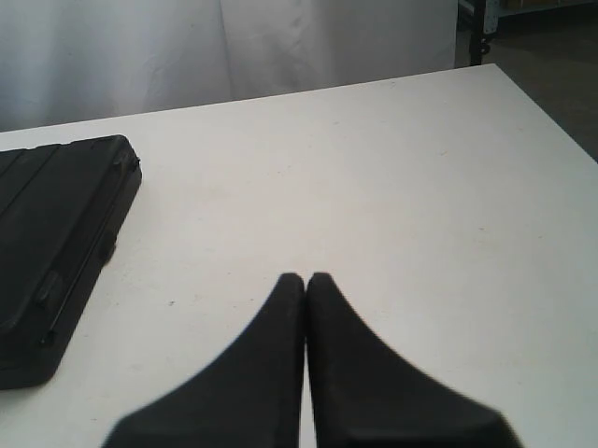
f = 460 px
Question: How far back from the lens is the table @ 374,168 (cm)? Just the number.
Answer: 48

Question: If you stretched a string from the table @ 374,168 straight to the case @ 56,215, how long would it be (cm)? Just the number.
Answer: 30

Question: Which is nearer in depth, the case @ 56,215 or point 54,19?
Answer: case @ 56,215

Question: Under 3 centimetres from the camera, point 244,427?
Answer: nope

